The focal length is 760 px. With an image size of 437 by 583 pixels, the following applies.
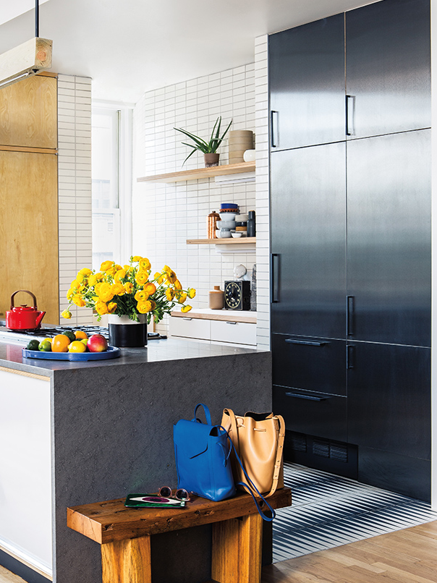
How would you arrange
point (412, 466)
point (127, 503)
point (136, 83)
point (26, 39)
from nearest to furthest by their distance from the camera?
1. point (127, 503)
2. point (412, 466)
3. point (26, 39)
4. point (136, 83)

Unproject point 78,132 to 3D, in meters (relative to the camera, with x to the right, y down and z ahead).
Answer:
(-1.13, -1.28, 6.16)

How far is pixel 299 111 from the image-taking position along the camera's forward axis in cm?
488

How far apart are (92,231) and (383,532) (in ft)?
13.8

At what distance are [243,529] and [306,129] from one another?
277cm

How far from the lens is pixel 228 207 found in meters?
5.95

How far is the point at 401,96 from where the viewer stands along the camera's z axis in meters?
4.20

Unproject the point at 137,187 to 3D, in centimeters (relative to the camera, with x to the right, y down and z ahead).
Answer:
(-78, -101, 743)

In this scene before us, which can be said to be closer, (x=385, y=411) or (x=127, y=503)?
(x=127, y=503)

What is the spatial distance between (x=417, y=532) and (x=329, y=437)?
1.11m

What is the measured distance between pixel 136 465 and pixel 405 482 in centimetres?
196

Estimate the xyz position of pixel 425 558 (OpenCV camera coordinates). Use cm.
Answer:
(91, 117, 333)

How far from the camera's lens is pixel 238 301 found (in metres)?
5.88

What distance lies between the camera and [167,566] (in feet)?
9.81

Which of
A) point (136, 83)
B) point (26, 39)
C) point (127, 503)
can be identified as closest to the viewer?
point (127, 503)

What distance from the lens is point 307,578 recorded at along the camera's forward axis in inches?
122

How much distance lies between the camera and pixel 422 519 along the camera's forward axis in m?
3.90

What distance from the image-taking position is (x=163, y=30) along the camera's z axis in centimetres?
502

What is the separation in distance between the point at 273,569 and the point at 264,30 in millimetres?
3396

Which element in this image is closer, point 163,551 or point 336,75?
point 163,551

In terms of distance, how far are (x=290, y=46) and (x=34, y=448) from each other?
10.6 ft

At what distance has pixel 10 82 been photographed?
3541mm

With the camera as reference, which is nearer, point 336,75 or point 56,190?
point 336,75
